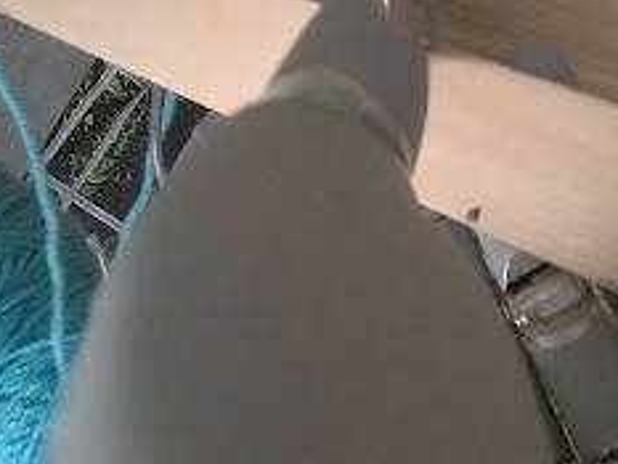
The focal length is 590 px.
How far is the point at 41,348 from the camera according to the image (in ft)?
0.853

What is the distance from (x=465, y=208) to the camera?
13.7 cm

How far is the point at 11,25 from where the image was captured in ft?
3.378

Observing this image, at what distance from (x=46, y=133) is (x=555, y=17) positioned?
0.859 m

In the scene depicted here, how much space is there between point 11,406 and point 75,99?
2.875 ft

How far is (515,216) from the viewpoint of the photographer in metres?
0.129

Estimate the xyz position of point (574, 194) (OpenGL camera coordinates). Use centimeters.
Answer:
(5.7, 0.8, -12.0)

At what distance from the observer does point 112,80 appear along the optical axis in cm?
105.0

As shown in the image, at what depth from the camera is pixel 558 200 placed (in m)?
0.122

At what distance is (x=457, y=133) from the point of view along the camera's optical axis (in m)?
0.137

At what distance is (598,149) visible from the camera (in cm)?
11.6

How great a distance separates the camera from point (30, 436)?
252 millimetres

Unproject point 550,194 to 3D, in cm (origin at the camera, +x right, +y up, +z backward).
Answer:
(5.3, 0.8, -12.4)

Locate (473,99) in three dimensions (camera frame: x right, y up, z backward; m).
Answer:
(0.038, 0.027, -0.134)
